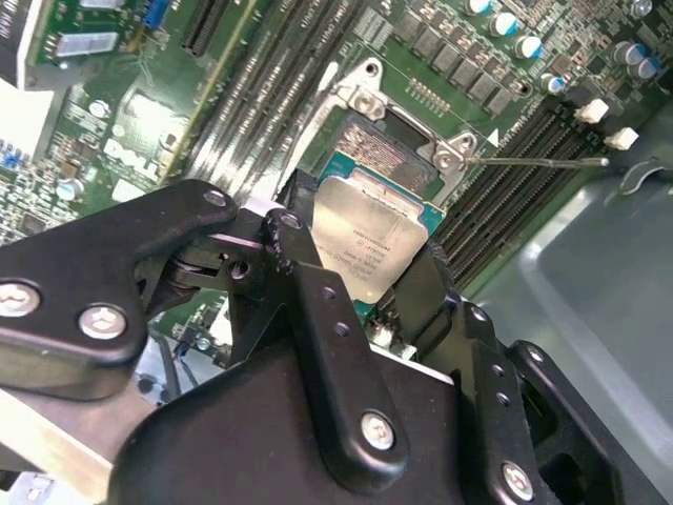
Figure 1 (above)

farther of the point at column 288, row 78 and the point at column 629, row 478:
point at column 288, row 78
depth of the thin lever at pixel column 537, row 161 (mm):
187
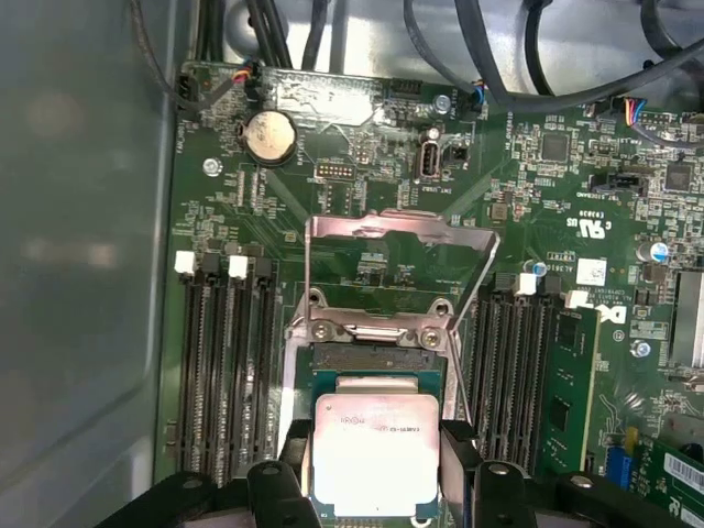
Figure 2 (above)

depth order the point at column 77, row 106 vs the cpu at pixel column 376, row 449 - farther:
cpu at pixel column 376, row 449
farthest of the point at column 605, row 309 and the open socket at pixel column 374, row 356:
point at column 605, row 309
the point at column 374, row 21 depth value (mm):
199
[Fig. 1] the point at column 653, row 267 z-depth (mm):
159
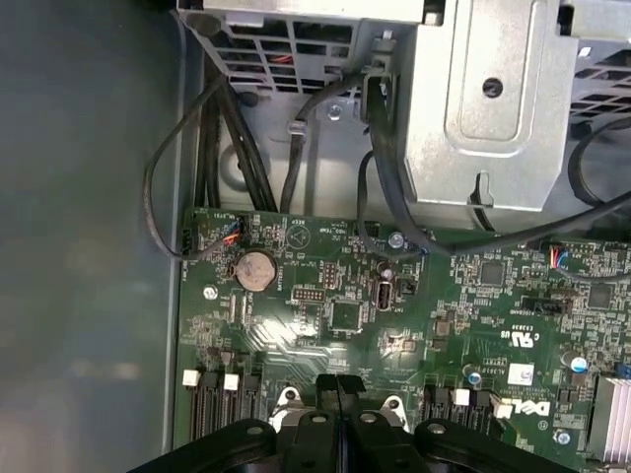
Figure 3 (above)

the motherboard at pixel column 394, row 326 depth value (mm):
211
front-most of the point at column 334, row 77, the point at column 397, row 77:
point at column 397, row 77
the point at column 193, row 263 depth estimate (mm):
210
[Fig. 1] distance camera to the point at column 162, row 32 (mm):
176
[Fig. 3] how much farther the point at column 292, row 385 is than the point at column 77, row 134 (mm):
99
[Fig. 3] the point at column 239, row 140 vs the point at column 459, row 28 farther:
point at column 239, row 140
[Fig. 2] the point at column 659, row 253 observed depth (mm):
187
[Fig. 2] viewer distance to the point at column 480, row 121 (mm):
190
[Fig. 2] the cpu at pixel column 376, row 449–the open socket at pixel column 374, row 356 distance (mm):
33
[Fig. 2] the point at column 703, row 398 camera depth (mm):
200
